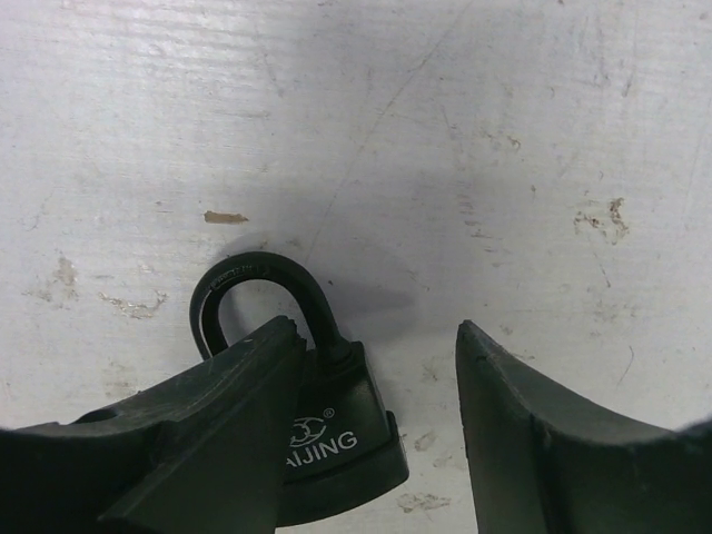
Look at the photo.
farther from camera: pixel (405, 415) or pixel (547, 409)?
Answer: Pixel (405, 415).
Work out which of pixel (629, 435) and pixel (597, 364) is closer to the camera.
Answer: Pixel (629, 435).
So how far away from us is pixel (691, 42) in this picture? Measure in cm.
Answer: Around 13.6 cm.
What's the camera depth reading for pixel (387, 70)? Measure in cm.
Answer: Around 13.5 cm.
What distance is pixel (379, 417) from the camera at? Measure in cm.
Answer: Around 15.4 cm.
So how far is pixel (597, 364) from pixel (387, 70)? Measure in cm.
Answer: Around 13.2 cm.
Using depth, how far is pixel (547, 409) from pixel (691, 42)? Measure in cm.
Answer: Around 12.9 cm.
